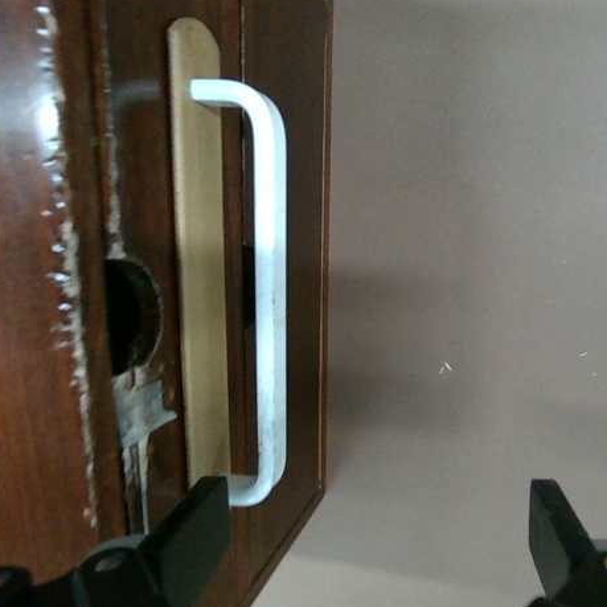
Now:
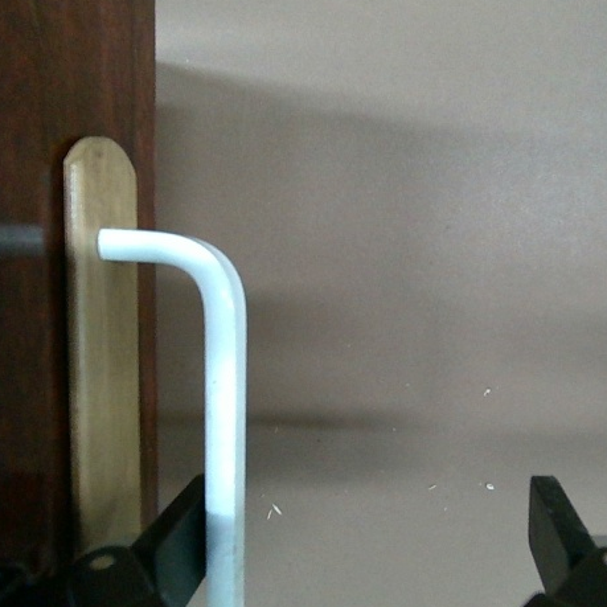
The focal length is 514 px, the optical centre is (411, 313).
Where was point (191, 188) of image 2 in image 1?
[377, 90]
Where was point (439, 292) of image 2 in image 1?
[588, 175]
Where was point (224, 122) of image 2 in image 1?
[405, 31]
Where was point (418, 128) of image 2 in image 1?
[575, 23]
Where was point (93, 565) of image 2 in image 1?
on the gripper
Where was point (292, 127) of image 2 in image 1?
[462, 31]
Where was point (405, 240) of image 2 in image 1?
[559, 127]
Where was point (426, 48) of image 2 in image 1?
out of view
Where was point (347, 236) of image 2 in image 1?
[507, 126]
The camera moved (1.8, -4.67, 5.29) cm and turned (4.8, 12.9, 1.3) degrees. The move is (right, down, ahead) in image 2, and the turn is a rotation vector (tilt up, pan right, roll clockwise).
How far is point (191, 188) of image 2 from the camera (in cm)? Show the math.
Same point in image 1: (377, 90)
Lens distortion: small
With the camera's turn undone = (377, 90) rotated by (-4.8, -12.9, -1.3) degrees = (255, 134)
Shift in x = 255 - 191 = 64 px
Pixels from centre = 255 - 411 = -156 px
Depth = (focal length · move right - pixels from centre · move ahead) / shift = (514 · 1.8 - (-156) · 5.29) / 64 = (925.2 - (-825.24)) / 64 = 1750.44 / 64 = 27.4 cm
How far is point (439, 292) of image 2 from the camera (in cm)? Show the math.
Same point in image 1: (588, 175)
Lens distortion: small
With the camera's turn undone = (588, 175) rotated by (-4.8, -12.9, -1.3) degrees = (461, 223)
Shift in y = 223 - 292 = -69 px
Pixels from centre = 223 - 313 = -90 px
Depth = (focal length · move down - pixels from centre · move ahead) / shift = (514 · (-4.67) - (-90) · 5.29) / (-69) = (-2400.38 - (-476.1)) / (-69) = -1924.28 / (-69) = 27.9 cm
